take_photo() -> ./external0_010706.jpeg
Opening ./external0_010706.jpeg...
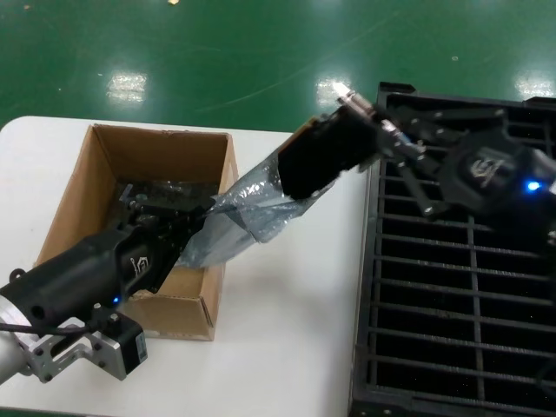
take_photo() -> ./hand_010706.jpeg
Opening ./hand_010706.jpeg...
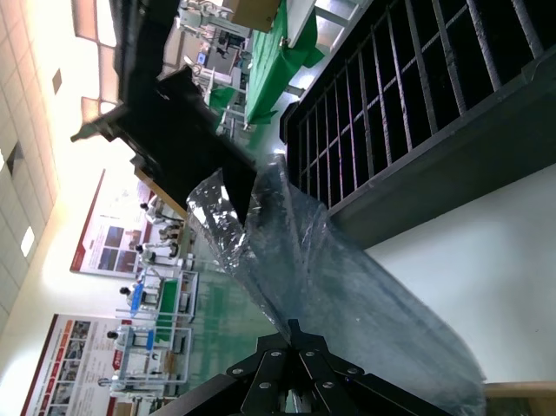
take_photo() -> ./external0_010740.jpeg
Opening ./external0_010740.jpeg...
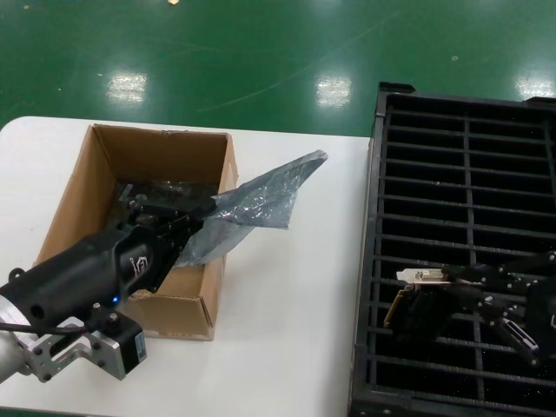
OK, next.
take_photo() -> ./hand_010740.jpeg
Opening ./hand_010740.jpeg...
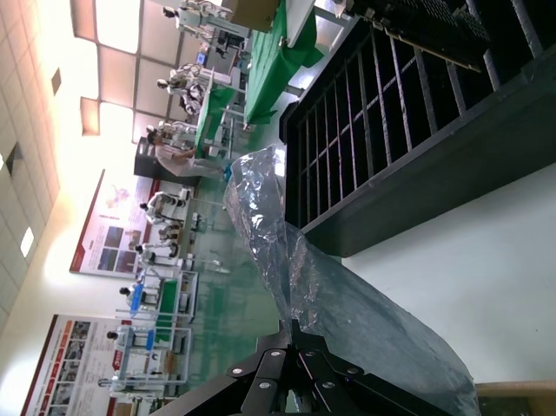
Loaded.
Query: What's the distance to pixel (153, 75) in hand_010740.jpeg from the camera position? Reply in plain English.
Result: Pixel (153, 75) in hand_010740.jpeg sits about 723cm away.
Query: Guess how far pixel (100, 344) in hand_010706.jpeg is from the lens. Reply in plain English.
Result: 658cm or so.
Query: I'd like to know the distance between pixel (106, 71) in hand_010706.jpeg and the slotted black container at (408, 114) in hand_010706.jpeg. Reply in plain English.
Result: It's about 814cm.
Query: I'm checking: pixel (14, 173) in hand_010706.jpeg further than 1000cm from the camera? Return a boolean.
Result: False
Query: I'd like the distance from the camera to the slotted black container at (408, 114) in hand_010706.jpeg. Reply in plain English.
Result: The slotted black container at (408, 114) in hand_010706.jpeg sits about 44cm away.
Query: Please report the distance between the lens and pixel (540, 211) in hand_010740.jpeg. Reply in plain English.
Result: Its depth is about 39cm.
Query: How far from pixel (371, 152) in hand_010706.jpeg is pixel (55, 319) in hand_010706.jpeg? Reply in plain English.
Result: Approximately 776cm.
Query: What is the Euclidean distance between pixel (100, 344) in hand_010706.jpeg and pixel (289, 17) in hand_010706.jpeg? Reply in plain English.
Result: Roughly 701cm in a straight line.
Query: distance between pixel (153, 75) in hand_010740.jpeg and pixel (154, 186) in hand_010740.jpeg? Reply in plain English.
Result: Estimated: 250cm.
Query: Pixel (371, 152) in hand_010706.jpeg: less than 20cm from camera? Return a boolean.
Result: False
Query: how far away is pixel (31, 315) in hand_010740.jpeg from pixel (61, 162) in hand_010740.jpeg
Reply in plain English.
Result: Around 317cm.
